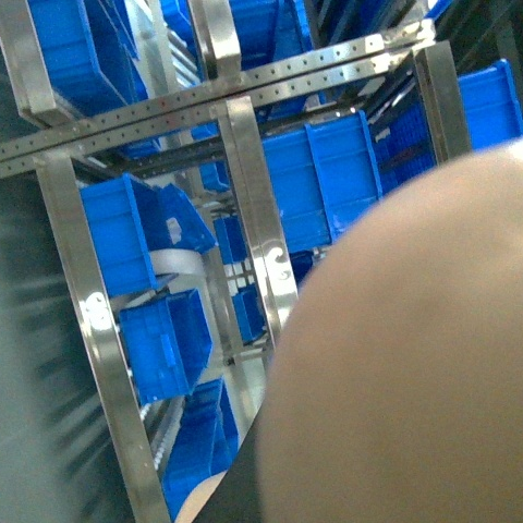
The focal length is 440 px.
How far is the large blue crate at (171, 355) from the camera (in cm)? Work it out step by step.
Real size ≈ 30.4 cm
Endpoints: (157, 300), (182, 394)
Size in the image = sqrt((182 - 157)^2 + (394 - 300)^2) = 97 px
Depth = focal length * real size / size in the image = 440 * 30.4 / 97 = 137.9 cm
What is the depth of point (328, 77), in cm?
128.3
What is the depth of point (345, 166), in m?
1.233
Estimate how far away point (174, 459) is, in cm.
158.3
